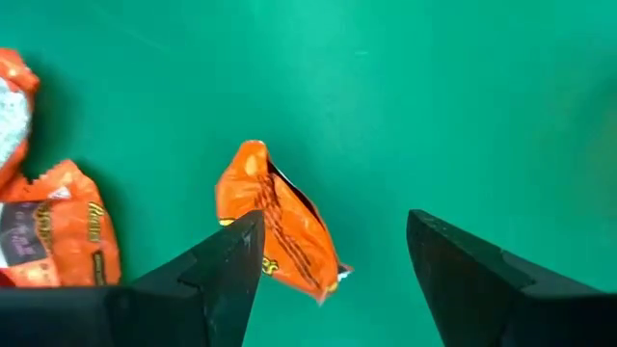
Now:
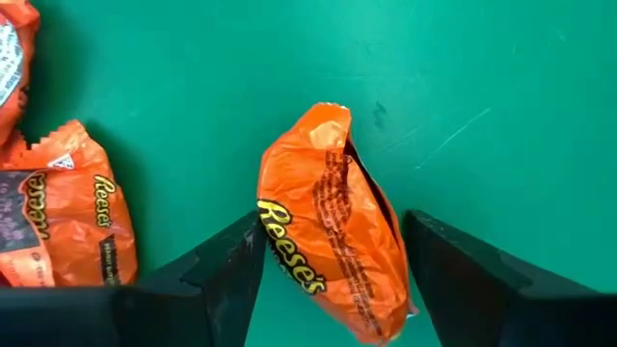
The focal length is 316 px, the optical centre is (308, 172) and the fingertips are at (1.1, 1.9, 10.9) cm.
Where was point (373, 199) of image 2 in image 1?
[298, 200]
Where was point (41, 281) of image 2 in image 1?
[48, 285]
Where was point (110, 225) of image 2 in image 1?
[100, 240]
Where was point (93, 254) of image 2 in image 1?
[87, 263]
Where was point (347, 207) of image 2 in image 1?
[280, 209]
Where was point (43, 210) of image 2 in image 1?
[49, 231]
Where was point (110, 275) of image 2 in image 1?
[100, 279]
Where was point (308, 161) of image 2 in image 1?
[246, 184]
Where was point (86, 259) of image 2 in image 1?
[82, 267]
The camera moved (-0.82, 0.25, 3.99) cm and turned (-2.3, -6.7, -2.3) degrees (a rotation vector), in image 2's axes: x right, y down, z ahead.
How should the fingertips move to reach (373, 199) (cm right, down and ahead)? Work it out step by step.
Match in image 1: (298, 200)
Lens distortion: small
Without the rotation = (298, 200) rotated by (2.3, 6.7, 2.3) degrees = (334, 188)
Disparity in x = 334 - 373 = -39 px
Pixels from centre = 334 - 308 = 26 px
Depth = (focal length · move right - pixels from centre · move ahead) / disparity = (316 · (-0.82) - 26 · 3.99) / (-39) = (-259.12 - 103.74) / (-39) = -362.86 / (-39) = 9.3 cm
Right of the camera = (x - centre x) · depth / focal length = (373 - 308) · 9.3 / 316 = 1.9 cm
Down from the camera = (y - centre y) · depth / focal length = (199 - 172) · 9.3 / 316 = 0.8 cm
Offset = (right, down, depth) - fingertips = (1.9, 0.8, 9.3) - (1.1, 1.9, 10.9) = (0.8, -1.1, -1.6) cm
Is that point where the fingertips would close? maybe
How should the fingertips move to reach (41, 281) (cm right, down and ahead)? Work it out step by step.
Match in image 1: (48, 285)
Lens distortion: small
Without the rotation = (48, 285) rotated by (2.3, 6.7, 2.3) degrees = (104, 254)
Disparity in x = 104 - 41 = 63 px
Pixels from centre = 104 - 308 = -204 px
Depth = (focal length · move right - pixels from centre · move ahead) / disparity = (316 · (-0.82) - (-204) · 3.99) / 63 = (-259.12 - (-813.96)) / 63 = 554.84 / 63 = 8.8 cm
Right of the camera = (x - centre x) · depth / focal length = (41 - 308) · 8.8 / 316 = -7.4 cm
Down from the camera = (y - centre y) · depth / focal length = (281 - 172) · 8.8 / 316 = 3.0 cm
Offset = (right, down, depth) - fingertips = (-7.4, 3.0, 8.8) - (1.1, 1.9, 10.9) = (-8.5, 1.1, -2.1) cm
Is that point where the fingertips would close? no
